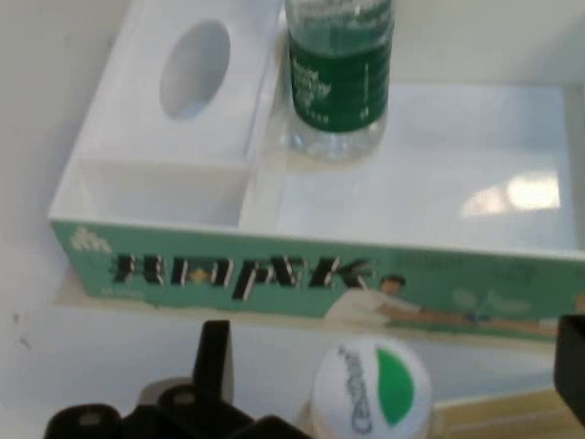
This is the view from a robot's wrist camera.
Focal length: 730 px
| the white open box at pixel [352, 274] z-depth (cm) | 38.1 |
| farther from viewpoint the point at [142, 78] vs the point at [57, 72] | point at [57, 72] |
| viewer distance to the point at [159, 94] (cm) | 43.6 |
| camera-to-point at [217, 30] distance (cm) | 47.0 |
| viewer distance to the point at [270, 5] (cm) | 46.7 |
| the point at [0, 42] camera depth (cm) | 59.6 |
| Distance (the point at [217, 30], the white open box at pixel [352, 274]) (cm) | 19.2 |
